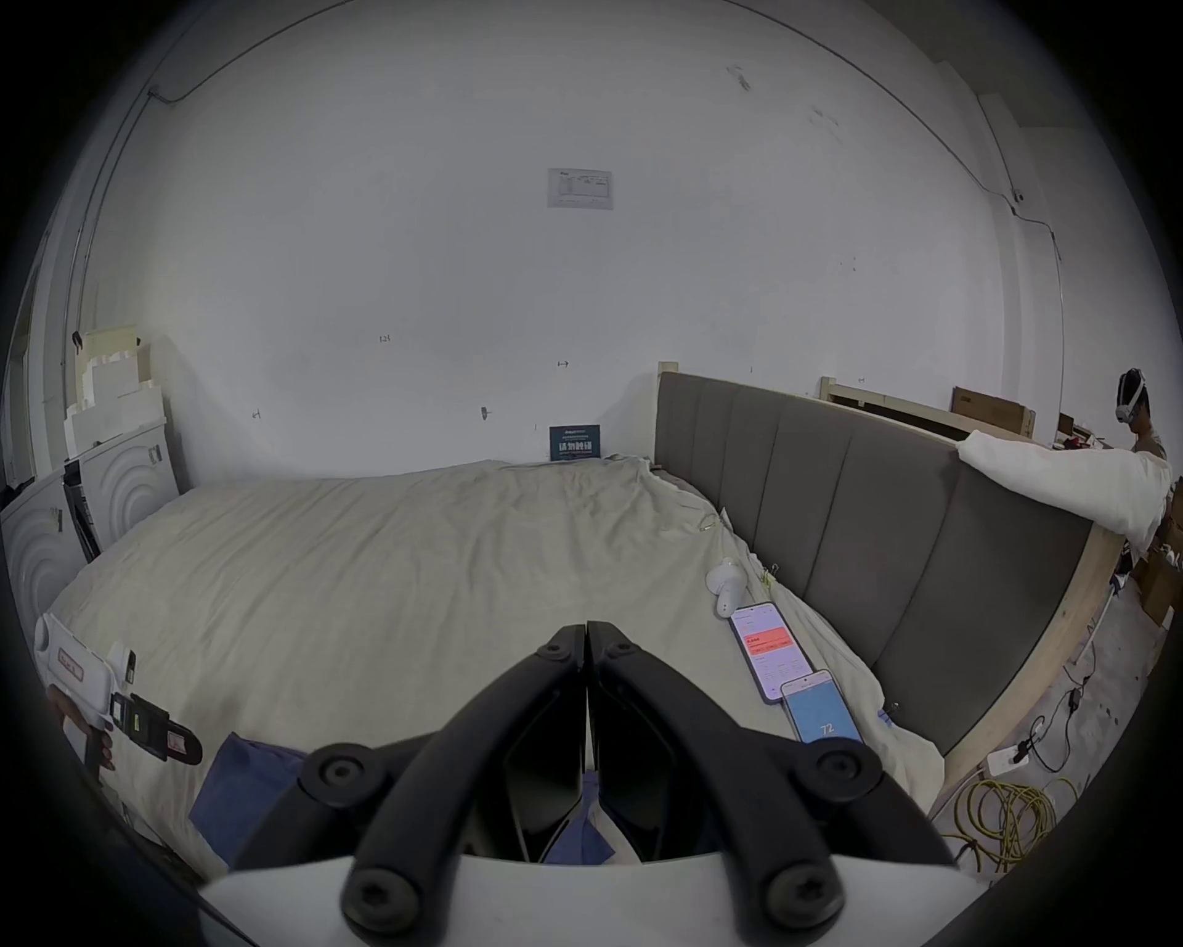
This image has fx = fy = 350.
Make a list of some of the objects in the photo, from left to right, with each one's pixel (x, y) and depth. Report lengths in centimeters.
1. dark blue box: [567, 443]; 121.8 cm
2. white paper sign: [567, 187]; 92.0 cm
3. smartphone: [774, 658]; 37.2 cm
4. smartphone: [814, 703]; 29.1 cm

